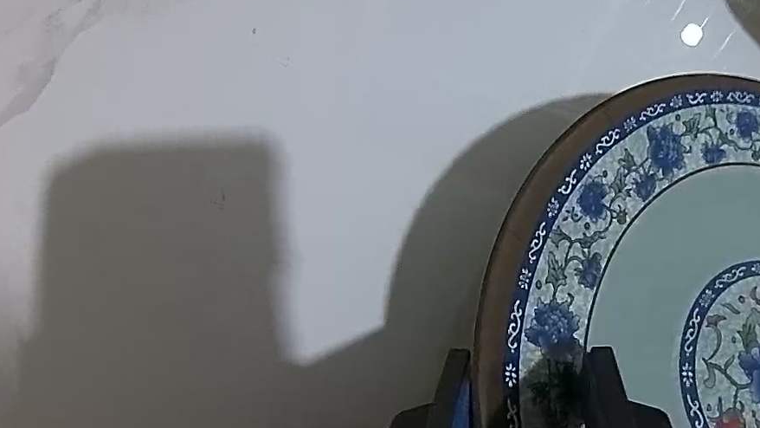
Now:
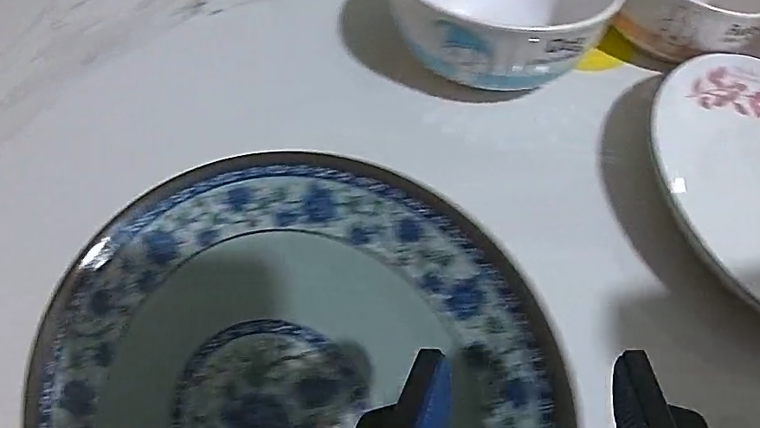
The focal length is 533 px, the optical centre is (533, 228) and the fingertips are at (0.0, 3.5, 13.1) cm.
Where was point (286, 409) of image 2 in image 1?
out of view
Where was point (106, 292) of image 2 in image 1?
[600, 186]
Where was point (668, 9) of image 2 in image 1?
out of view
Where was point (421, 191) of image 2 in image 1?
out of view
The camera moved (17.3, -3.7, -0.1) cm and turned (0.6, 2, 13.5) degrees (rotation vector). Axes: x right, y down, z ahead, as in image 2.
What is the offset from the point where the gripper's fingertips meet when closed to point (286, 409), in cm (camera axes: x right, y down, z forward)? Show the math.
In image 1: out of view, so can't triangulate
Estimated depth ≈ 16.0 cm
Right of the camera ≈ -8.4 cm
Down from the camera ≈ 6.1 cm
Offset = (right, down, depth) − fingertips = (-8.4, 6.1, 16.0) − (0.0, 3.5, 13.1) = (-8.4, 2.6, 2.9) cm
Is that point where the fingertips would close? no
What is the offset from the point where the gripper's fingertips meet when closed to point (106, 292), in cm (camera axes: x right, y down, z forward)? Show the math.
In image 1: (600, 186)
Lens distortion: too large to triangulate
Estimated depth ≈ 14.9 cm
Right of the camera ≈ -15.8 cm
Down from the camera ≈ 2.4 cm
Offset = (right, down, depth) − fingertips = (-15.8, 2.4, 14.9) − (0.0, 3.5, 13.1) = (-15.8, -1.1, 1.8) cm
Is that point where the fingertips would close? no
